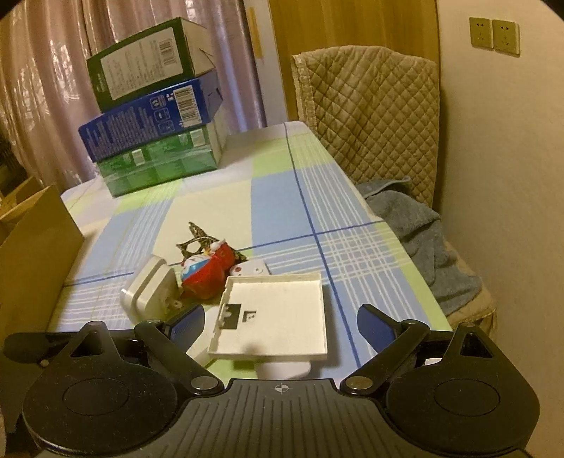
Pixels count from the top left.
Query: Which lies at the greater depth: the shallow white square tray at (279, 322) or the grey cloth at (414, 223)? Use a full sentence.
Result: Between the shallow white square tray at (279, 322) and the grey cloth at (414, 223), the more distant from the lens is the grey cloth.
